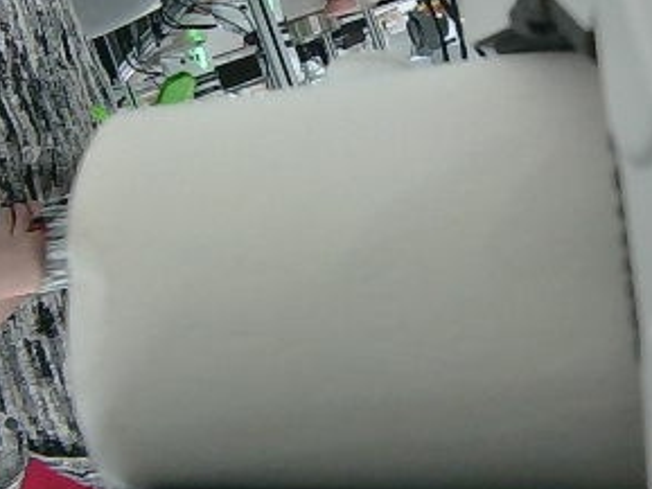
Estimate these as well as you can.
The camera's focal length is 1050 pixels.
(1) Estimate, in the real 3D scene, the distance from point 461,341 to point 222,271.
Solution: 0.025 m
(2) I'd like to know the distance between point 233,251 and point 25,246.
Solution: 1.076 m
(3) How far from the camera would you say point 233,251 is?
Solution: 0.108 m
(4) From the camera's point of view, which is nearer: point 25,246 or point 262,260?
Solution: Point 262,260
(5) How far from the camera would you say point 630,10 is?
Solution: 0.082 m
